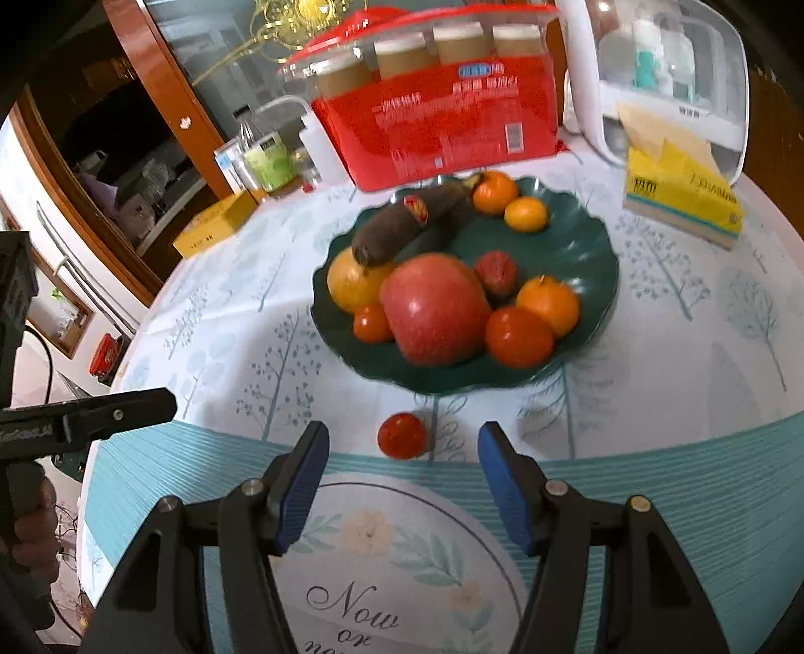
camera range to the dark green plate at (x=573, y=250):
203 millimeters
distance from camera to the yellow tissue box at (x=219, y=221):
440 millimeters
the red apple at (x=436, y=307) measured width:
53 millimeters
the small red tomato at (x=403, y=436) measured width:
27 millimeters
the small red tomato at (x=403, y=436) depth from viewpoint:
158 millimeters
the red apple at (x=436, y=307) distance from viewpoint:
148 millimeters
